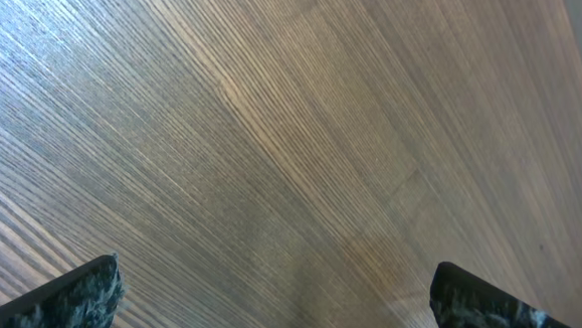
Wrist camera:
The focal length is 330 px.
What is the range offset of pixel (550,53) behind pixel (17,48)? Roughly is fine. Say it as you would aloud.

Twenty-two centimetres.

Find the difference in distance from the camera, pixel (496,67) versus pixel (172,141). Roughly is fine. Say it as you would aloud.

Thirteen centimetres.

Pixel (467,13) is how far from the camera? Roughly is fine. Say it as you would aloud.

Thirty centimetres.

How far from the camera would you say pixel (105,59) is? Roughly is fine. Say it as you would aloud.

Seventeen centimetres.

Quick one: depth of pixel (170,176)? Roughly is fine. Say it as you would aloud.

Twenty centimetres.

